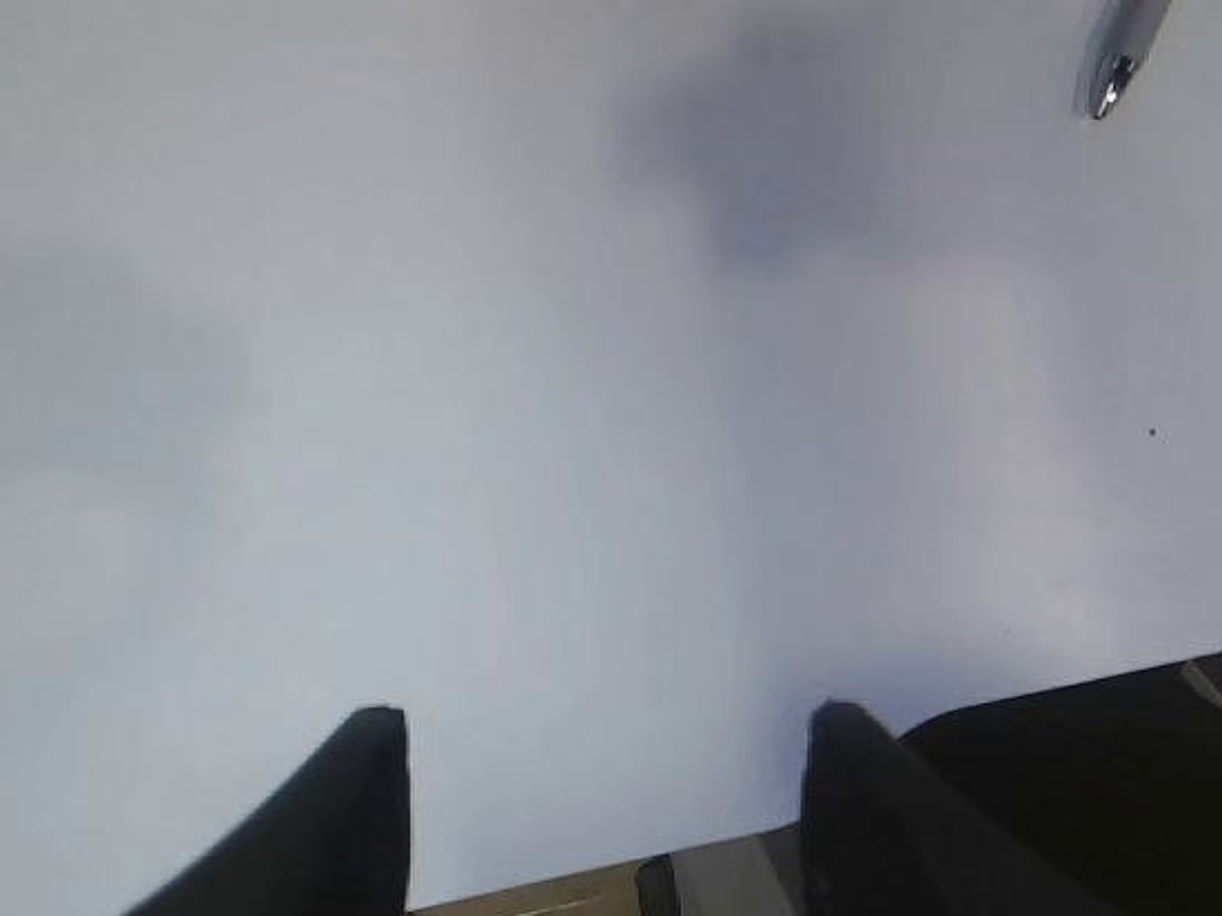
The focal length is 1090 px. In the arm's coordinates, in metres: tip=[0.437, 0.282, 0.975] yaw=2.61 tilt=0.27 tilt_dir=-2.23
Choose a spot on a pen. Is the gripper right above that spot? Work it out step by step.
Pen: at (1121, 43)
Going straight down, the gripper lands at: (572, 537)
Error right in the image ≈ 0.149 m
Error up in the image ≈ 0.139 m
Image right, in the arm's axes = (cos(yaw), sin(yaw)) = (cos(2.61), sin(2.61)) = (-0.862, 0.507)
Image up, in the arm's axes = (-sin(yaw), cos(yaw)) = (-0.507, -0.862)
Move = error right × image right + error up × image up = 0.149 × (-0.862, 0.507) + 0.139 × (-0.507, -0.862) = (-0.199, -0.044) m
Target = tip + move = (0.437, 0.282) + (-0.199, -0.044) = (0.238, 0.238) m
Length of the move = √((-0.199)² + (-0.044)²) = 0.204 m
Lined up (within 0.02 m)? 0.204 ≥ 0.02, so no
